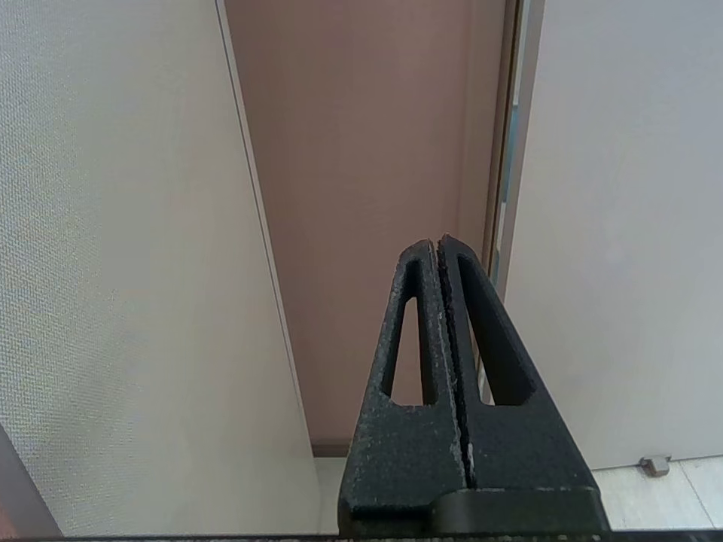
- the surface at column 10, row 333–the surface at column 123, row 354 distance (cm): 8.2
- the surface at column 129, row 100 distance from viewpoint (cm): 28.3
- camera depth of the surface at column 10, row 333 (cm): 19.0
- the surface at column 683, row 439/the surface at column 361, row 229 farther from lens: surface at column 683, row 439
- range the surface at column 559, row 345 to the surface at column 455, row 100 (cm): 36.4
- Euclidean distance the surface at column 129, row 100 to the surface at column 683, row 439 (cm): 93.6
